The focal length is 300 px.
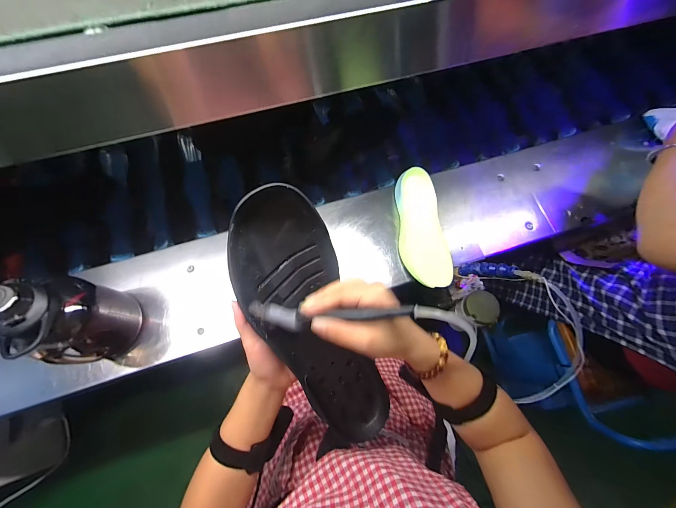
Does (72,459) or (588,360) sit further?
(72,459)

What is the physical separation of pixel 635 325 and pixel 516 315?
0.384 m

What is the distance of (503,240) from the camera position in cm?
70.9

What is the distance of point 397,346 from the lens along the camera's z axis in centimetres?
28.3

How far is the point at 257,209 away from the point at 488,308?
0.566 m

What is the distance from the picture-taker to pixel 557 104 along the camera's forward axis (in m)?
0.940

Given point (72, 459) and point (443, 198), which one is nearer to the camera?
point (443, 198)

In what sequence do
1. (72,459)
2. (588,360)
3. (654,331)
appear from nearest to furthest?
(654,331)
(588,360)
(72,459)

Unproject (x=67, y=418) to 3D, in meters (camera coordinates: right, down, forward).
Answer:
(-0.943, 0.574, 1.030)

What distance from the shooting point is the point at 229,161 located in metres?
0.755

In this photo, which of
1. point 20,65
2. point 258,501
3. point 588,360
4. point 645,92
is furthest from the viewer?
point 645,92

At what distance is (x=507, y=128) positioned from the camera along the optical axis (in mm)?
855

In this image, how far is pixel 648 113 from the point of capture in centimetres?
82.8

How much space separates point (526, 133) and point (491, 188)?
0.280 metres

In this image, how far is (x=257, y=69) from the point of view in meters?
0.529

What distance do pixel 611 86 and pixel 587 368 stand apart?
37.69 inches

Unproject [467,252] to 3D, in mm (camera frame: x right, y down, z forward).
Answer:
(299, -3, 683)

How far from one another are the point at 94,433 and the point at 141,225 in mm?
907

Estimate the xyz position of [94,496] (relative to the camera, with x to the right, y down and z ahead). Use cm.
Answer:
(-90.4, 89.9, 109.7)

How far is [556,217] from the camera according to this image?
73.5cm

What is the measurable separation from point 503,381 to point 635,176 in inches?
32.00

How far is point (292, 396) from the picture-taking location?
416 mm
